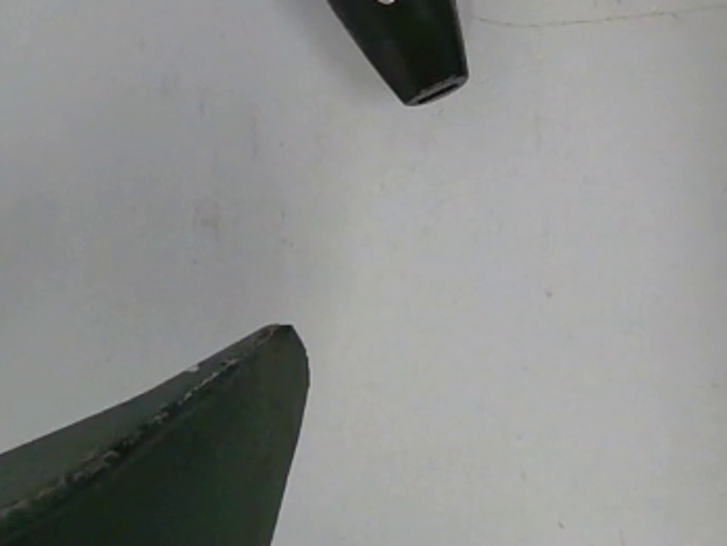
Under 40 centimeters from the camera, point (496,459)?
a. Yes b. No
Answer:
a
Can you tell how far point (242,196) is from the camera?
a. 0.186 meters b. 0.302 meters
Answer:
b
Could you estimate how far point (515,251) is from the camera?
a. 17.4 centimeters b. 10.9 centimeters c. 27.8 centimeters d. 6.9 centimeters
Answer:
c
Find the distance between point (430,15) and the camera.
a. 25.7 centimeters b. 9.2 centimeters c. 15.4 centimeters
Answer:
a
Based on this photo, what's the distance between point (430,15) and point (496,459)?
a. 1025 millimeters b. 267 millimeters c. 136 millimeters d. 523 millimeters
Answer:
c
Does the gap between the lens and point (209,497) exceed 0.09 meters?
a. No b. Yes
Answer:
b
